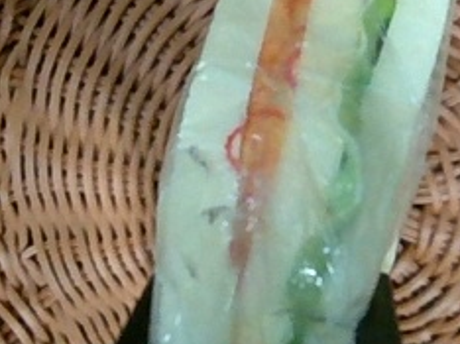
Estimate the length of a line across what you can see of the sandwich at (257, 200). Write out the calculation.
Physical size: about 4.7 cm
Opposite edges: (162, 177), (397, 235)
Size in the image = sqrt((397 - 162)^2 + (235 - 177)^2) = 242 px
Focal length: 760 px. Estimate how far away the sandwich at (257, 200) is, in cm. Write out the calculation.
Depth = focal length * physical size / size in the image = 760 * 4.7 / 242 = 14.8 cm
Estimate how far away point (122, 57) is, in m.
0.221
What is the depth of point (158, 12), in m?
0.216
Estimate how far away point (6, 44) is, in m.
0.225
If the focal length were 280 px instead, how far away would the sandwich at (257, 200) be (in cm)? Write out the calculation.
Depth = focal length * physical size / size in the image = 280 * 4.7 / 242 = 5.4 cm
